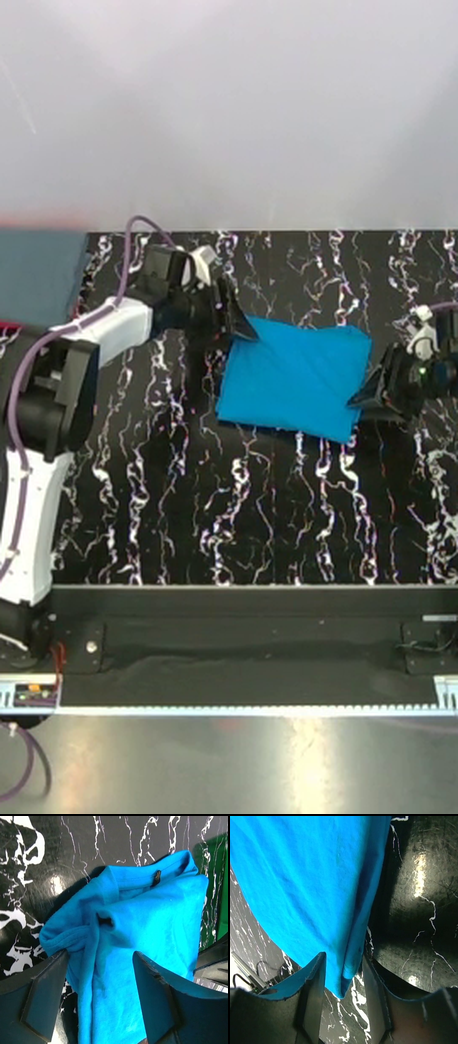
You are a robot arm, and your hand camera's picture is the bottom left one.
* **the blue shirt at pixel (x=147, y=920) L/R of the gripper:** right
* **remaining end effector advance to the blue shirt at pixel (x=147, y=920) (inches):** 1.4
